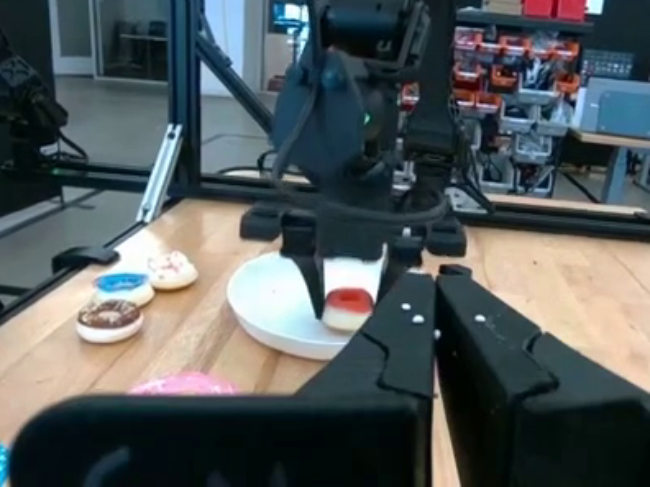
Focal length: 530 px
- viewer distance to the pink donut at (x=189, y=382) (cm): 34
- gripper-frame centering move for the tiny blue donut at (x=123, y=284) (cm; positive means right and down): -24, 19
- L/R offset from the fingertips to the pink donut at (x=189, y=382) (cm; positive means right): -13
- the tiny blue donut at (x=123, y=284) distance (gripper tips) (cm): 45
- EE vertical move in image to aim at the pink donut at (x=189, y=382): down
